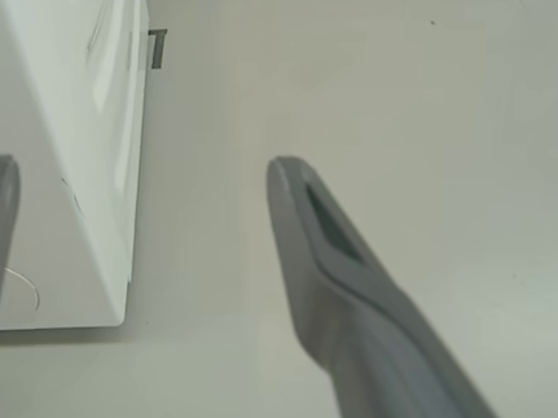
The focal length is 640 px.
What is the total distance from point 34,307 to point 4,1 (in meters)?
0.256

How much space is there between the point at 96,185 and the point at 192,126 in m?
0.267

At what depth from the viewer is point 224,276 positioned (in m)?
0.559

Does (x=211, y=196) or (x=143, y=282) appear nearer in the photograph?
(x=143, y=282)

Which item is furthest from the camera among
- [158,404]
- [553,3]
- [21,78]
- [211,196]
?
[553,3]

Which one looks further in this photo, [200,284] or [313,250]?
[200,284]

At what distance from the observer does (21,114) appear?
12.49 inches

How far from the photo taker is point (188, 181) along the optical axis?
627mm

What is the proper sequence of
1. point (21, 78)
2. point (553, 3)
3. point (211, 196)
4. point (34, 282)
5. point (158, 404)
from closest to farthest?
point (21, 78)
point (34, 282)
point (158, 404)
point (211, 196)
point (553, 3)

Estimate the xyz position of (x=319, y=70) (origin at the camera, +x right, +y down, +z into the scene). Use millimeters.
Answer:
(42, -159, 744)

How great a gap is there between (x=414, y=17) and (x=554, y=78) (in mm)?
167

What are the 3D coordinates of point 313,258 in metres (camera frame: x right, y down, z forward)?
(0.005, 0.007, 0.101)

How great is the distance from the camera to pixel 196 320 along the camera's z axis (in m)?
0.529

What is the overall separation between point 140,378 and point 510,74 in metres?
0.510

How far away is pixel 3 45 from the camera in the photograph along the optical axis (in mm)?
283

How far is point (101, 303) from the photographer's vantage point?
0.461m

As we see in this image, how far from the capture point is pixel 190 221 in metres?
0.595

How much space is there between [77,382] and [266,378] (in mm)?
145

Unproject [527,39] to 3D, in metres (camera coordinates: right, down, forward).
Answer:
(0.269, -0.192, 0.783)

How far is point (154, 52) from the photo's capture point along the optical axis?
2.494ft

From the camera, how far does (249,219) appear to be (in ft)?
1.967

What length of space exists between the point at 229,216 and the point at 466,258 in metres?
0.200

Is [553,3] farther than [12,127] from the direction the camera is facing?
Yes
